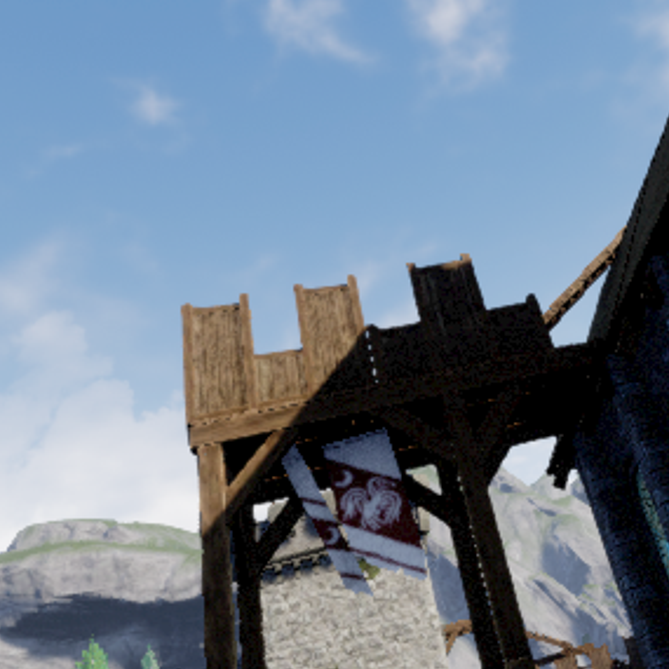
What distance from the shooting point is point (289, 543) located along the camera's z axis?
45601 mm

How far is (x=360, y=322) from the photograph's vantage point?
13227mm

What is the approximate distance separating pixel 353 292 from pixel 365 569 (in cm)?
3423

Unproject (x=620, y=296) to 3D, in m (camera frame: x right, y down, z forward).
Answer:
(4.65, -0.62, 11.60)

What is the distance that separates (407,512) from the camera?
1221cm

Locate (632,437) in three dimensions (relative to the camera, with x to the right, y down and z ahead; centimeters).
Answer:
(483, 161, 1184)

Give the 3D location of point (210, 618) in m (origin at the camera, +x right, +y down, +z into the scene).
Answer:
(-1.50, 3.64, 11.32)

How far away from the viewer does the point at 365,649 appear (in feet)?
142

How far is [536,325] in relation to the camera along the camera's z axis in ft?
42.2

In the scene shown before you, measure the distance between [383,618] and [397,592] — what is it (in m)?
1.44

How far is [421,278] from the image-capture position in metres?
13.6

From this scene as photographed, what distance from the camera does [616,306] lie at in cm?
1179

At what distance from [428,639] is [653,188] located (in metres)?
36.5

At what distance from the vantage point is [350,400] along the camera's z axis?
1254 cm

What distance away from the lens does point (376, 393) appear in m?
12.6
